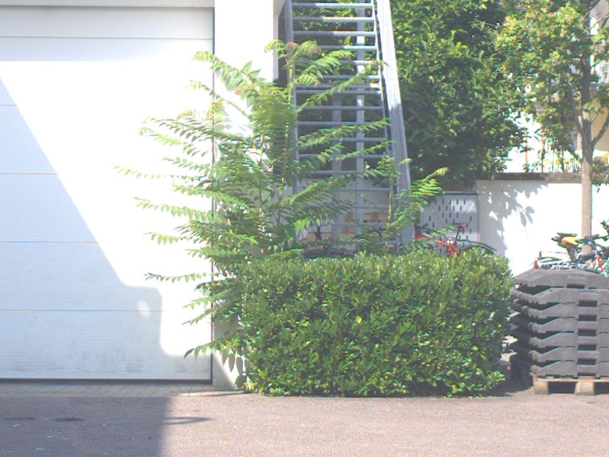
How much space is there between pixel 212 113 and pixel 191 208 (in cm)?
87

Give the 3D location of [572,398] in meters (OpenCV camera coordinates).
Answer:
(2.13, 1.34, 16.24)

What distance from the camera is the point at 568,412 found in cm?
1529

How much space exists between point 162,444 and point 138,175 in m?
6.08

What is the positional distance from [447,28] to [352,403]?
13606mm

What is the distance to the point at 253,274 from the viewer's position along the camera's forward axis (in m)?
16.8

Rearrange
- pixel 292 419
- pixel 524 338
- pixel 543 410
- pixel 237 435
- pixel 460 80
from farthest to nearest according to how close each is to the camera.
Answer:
pixel 460 80 > pixel 524 338 > pixel 543 410 > pixel 292 419 > pixel 237 435

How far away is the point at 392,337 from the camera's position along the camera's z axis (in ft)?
51.6

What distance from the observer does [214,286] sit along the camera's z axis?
1834 centimetres

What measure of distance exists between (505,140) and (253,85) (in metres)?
11.7

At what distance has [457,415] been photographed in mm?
14711

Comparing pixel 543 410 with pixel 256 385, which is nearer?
pixel 543 410

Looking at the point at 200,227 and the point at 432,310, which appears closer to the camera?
the point at 432,310

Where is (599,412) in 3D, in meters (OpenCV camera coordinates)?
(2.19, 1.35, 15.16)

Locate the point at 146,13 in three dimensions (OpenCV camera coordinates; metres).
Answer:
(-1.42, -1.92, 18.31)

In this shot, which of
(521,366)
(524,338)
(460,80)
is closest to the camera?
(524,338)

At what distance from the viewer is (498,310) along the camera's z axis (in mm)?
15900

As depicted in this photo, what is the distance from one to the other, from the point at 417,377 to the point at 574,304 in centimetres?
144

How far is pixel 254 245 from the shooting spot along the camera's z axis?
1756 centimetres

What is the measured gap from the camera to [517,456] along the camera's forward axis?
12409 millimetres

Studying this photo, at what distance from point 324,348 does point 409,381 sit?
0.70m

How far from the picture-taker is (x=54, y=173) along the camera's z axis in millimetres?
18341

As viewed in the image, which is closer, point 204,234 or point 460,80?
point 204,234
